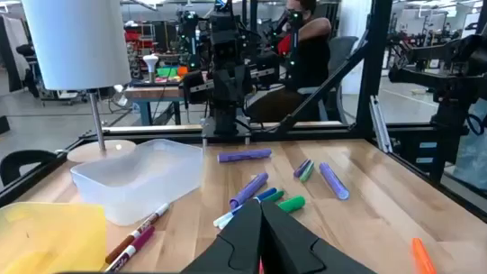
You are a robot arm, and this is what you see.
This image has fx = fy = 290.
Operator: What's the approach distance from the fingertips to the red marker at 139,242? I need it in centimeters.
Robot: 21.6 cm
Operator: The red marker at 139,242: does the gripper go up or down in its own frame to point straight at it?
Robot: Down
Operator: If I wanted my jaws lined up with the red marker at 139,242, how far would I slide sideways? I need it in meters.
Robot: Left: 0.134 m
